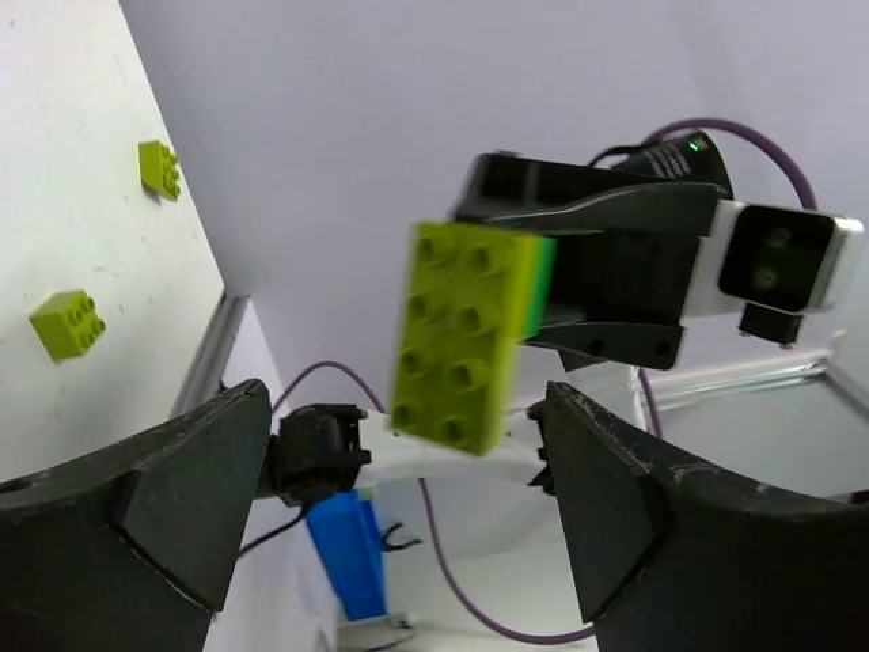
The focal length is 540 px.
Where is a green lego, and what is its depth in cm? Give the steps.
Pixel: (478, 277)
Endpoints: (451, 446), (487, 227)
Apparent span = sqrt((487 - 451)^2 + (446 - 227)^2) = 222 px
Real span ≈ 6.5 cm
Distance from the camera = focal length * real span / apparent span = 540 * 6.5 / 222 = 15.8 cm
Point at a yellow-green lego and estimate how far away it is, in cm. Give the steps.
Pixel: (68, 325)
Endpoints: (53, 295), (85, 352)
Apparent span = sqrt((85 - 53)^2 + (352 - 295)^2) = 65 px
Real span ≈ 4.1 cm
Distance from the camera = focal length * real span / apparent span = 540 * 4.1 / 65 = 34.1 cm
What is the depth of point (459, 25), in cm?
58.8
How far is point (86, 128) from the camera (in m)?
0.40
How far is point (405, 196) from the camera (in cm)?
69.1
